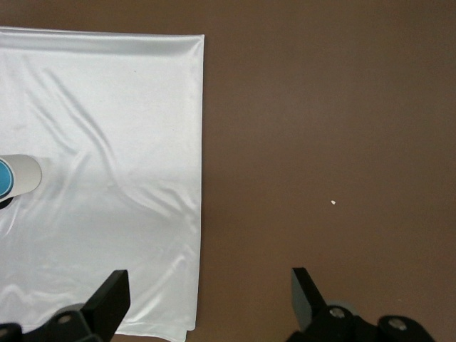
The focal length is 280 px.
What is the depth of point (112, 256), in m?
0.645
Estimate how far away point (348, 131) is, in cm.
60.9
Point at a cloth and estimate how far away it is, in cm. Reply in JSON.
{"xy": [107, 128], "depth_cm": 60.8}
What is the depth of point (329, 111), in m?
0.604
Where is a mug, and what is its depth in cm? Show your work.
Location: (25, 174)
Edge pixels: (21, 154), (21, 194)
Size in the image = 194 - 154 = 40 px
True size ~ 8.6 cm
Depth = focal length * true size / size in the image = 280 * 8.6 / 40 = 60.2 cm
